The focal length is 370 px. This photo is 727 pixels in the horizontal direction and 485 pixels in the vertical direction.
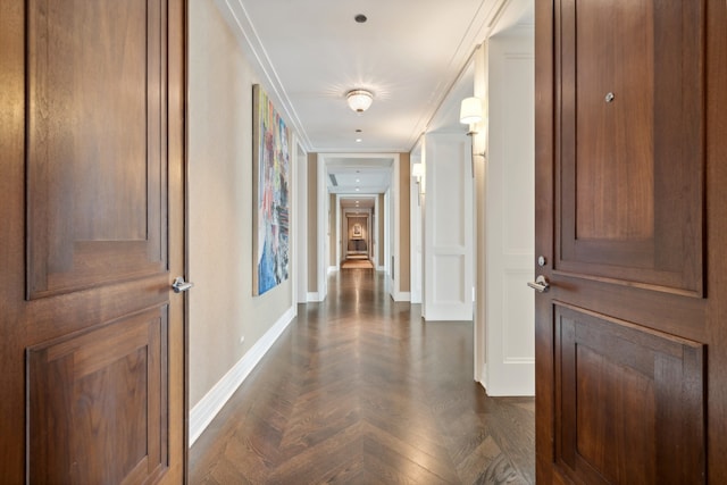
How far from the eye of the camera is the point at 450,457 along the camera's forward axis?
1.88 metres

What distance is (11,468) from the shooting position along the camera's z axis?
75 cm

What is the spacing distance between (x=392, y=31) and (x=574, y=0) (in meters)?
1.69

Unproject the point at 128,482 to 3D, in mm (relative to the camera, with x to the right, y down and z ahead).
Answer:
(-729, 745, 1137)

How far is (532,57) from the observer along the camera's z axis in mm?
2686

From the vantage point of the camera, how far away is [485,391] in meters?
2.71

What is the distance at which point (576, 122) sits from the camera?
1.28 meters

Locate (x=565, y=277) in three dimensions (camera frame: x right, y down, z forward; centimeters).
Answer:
(73, 13, 133)

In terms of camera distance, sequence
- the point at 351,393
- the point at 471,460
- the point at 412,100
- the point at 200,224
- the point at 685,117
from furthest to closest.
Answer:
the point at 412,100, the point at 351,393, the point at 200,224, the point at 471,460, the point at 685,117

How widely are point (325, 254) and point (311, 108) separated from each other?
11.5 ft

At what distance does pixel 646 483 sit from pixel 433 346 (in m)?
2.87

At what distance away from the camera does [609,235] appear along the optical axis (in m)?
1.12

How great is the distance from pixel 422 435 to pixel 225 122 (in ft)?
7.94

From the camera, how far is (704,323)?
825 millimetres

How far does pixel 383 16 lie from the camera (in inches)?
99.7

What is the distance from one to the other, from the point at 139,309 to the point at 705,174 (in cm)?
157

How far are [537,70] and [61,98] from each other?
1642 millimetres

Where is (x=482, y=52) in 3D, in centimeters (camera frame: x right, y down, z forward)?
(92, -146, 282)

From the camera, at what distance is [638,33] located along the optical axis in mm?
1010

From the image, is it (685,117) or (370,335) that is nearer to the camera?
(685,117)

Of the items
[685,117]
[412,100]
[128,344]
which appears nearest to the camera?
[685,117]

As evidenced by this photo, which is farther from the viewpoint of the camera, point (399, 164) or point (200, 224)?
point (399, 164)

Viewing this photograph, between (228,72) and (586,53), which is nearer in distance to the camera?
(586,53)
